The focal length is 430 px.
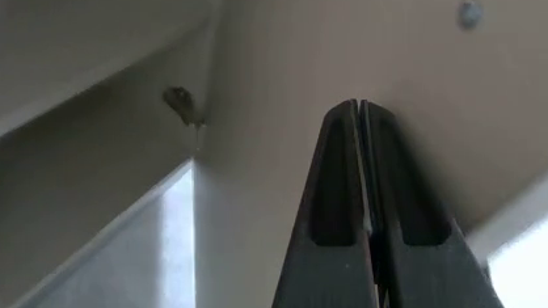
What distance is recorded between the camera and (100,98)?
714 mm

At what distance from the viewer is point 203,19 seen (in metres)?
0.471

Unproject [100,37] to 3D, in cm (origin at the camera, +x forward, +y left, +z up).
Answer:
(42.8, 16.5, 11.3)

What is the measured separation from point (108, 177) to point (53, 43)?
27.8cm

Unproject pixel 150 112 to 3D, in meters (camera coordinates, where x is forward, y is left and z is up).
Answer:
(0.686, 0.188, 0.066)

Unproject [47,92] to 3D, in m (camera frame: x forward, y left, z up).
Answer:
(0.381, 0.188, 0.052)

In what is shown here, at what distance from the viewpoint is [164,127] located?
0.689m

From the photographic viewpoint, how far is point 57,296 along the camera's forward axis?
67.2cm

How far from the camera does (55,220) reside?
59.9 centimetres

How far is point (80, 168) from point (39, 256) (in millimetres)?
133

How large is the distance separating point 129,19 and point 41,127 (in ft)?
0.995

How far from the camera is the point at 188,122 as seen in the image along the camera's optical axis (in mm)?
613

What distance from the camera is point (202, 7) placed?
0.468 metres

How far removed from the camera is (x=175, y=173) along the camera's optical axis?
0.680 metres

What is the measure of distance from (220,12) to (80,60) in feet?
0.489

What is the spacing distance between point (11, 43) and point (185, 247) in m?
0.450

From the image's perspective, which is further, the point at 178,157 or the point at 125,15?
the point at 178,157

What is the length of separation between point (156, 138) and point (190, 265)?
22.4cm

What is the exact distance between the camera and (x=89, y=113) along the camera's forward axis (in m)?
0.699

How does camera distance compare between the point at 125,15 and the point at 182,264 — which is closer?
the point at 125,15
